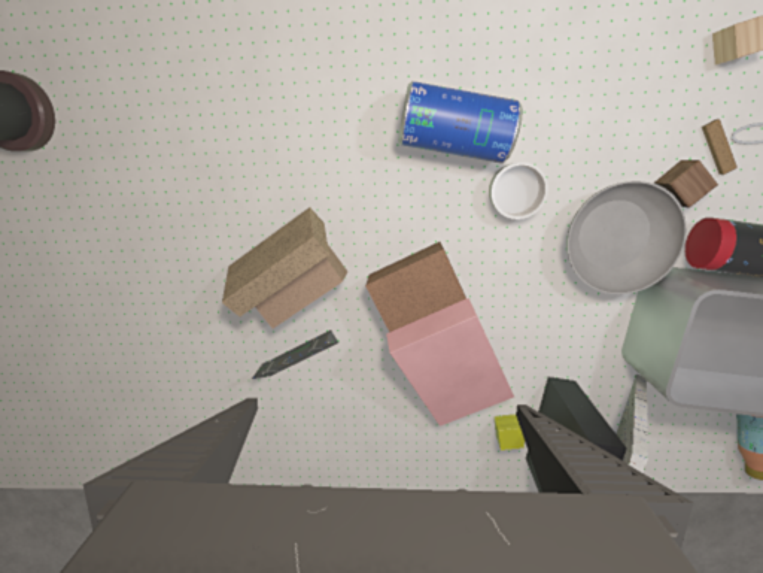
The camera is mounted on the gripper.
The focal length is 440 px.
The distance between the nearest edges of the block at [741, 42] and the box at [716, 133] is 5.6cm.
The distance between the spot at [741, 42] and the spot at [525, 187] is 24.2cm.
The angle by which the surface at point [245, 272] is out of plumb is 24 degrees.
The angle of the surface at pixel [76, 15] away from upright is 90 degrees.
